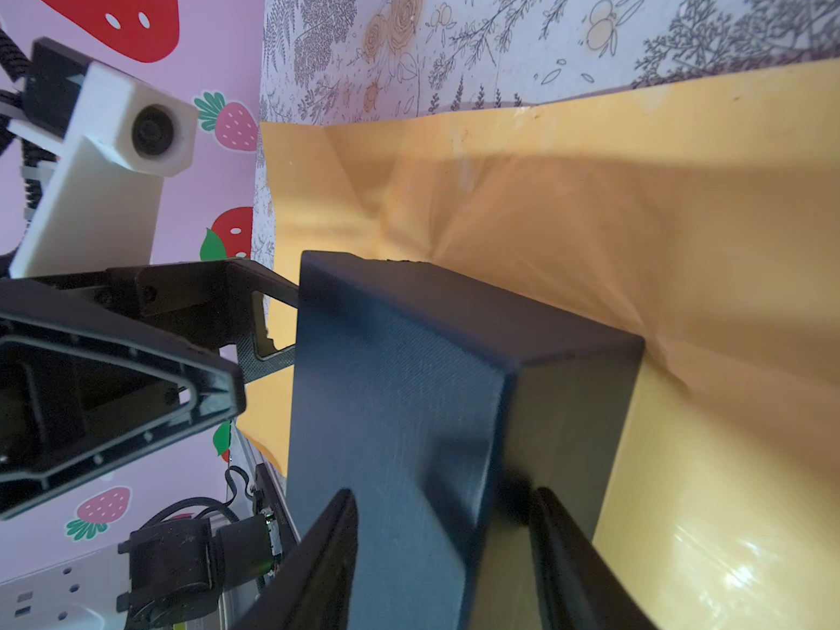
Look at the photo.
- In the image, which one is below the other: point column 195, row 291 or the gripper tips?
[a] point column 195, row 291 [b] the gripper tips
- [b] the gripper tips
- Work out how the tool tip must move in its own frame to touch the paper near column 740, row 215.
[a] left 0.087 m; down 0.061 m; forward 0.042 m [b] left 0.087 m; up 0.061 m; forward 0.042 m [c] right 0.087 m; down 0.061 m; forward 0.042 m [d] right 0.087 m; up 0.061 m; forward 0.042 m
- [d] right 0.087 m; up 0.061 m; forward 0.042 m
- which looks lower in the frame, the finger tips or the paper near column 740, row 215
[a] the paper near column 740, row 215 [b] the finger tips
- [b] the finger tips
